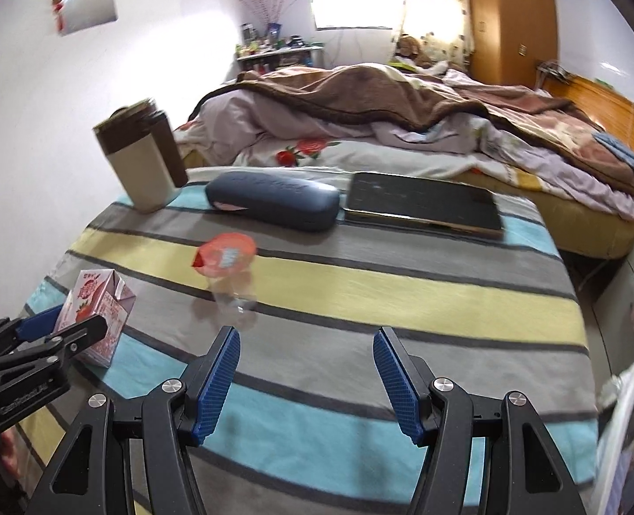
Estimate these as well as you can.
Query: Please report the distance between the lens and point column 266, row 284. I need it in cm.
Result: Looks like 19.2cm.
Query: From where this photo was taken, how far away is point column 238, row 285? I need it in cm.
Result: Maybe 18.0cm.
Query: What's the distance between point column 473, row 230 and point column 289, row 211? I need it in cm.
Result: Around 16.3cm.
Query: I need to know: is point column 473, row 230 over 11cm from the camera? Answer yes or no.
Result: Yes.
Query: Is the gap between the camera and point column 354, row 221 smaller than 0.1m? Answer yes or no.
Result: No.
